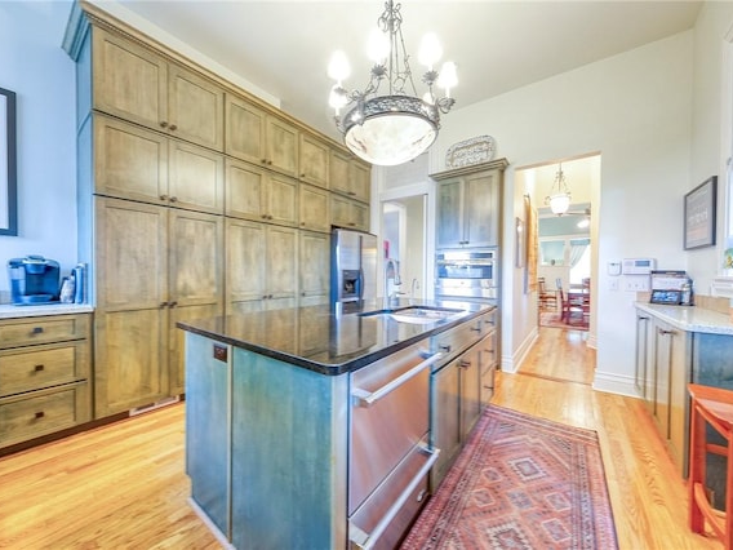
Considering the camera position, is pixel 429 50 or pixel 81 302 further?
pixel 81 302

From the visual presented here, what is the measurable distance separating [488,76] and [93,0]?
12.3 feet

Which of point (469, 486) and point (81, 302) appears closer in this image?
point (469, 486)

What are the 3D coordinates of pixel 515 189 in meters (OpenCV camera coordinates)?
(1.83, -1.06, 3.76)

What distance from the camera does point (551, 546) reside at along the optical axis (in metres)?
1.29

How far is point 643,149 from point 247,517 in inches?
167

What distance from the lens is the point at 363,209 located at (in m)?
4.75

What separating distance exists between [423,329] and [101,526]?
171 centimetres

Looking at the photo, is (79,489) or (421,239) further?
(421,239)

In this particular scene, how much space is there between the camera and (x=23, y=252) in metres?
2.14

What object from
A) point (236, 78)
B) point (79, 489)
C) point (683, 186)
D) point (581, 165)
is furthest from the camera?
point (581, 165)

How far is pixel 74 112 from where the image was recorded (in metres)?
2.35

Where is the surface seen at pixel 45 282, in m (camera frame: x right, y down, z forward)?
(-2.37, 0.05, 2.11)

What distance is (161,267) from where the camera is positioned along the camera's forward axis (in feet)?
7.76

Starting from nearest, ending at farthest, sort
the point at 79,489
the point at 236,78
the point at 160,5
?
the point at 79,489 < the point at 160,5 < the point at 236,78

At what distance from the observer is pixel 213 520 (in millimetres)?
1291

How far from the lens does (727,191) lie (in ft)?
6.99

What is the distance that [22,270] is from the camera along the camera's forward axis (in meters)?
1.99

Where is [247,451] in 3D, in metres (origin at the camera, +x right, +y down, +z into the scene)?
(-0.45, 0.66, 1.10)

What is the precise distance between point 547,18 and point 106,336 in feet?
14.5

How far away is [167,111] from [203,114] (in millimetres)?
316

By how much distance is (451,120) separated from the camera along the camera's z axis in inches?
165

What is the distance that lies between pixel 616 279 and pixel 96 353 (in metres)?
4.62
